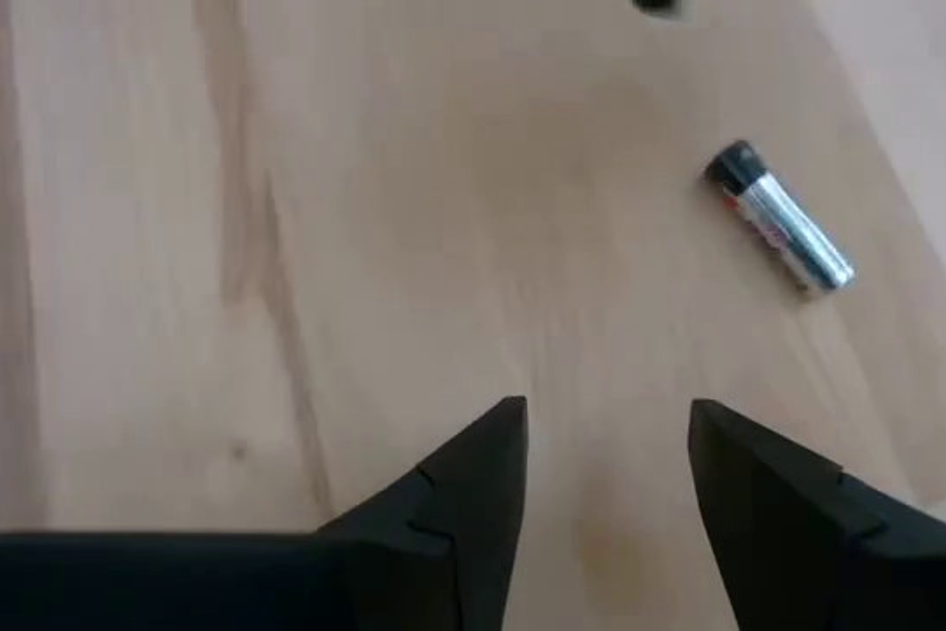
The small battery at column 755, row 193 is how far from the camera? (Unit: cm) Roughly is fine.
16

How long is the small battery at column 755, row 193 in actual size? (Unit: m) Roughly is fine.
0.05

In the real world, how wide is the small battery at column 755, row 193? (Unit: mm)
13

